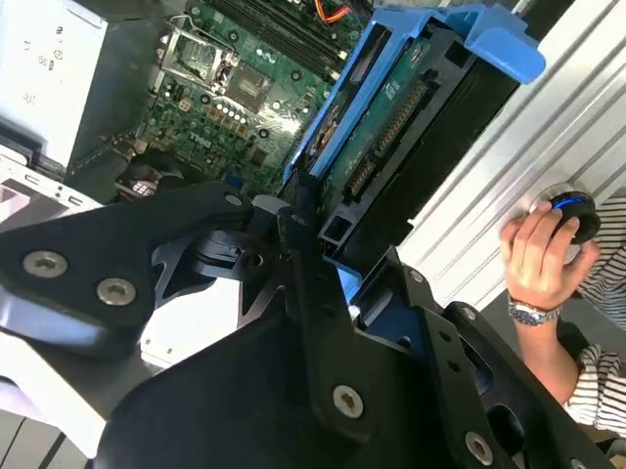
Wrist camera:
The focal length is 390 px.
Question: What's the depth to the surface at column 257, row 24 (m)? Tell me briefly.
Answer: Approximately 0.387 m.

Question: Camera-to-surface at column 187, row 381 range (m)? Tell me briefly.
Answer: Looks like 0.063 m.

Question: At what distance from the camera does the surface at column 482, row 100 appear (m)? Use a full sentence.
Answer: The camera is 0.107 m from the surface at column 482, row 100.

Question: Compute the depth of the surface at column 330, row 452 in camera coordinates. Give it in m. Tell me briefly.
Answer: Estimated at 0.063 m.

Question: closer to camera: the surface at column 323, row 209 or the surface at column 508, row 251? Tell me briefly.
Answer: The surface at column 323, row 209, it seems.

